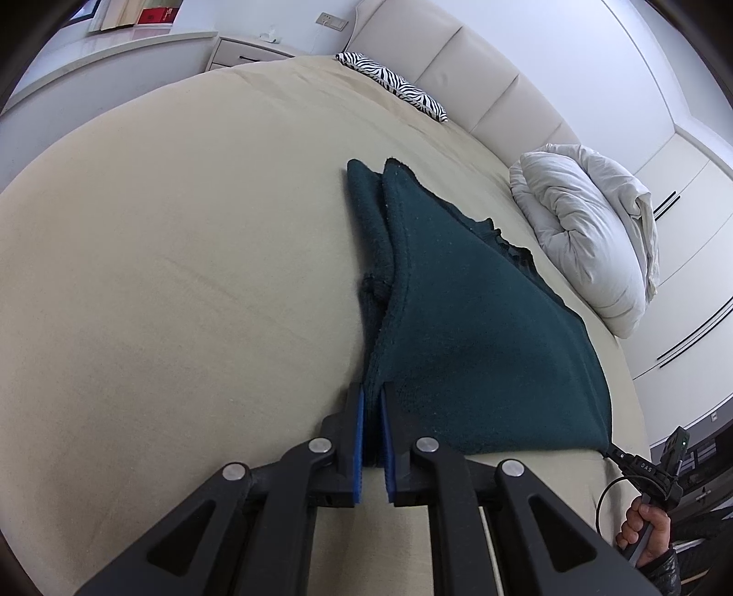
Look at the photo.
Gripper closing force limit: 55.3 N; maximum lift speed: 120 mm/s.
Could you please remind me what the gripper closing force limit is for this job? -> 55.3 N
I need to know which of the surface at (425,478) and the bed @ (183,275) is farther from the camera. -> the bed @ (183,275)
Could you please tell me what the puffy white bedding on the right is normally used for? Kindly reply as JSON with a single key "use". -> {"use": "keeping a person warm while sleeping"}
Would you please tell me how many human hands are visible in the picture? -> There is one human hand visible.
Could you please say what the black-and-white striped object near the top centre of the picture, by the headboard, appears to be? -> It appears to be a pillow or cushion with a zebra-like pattern.
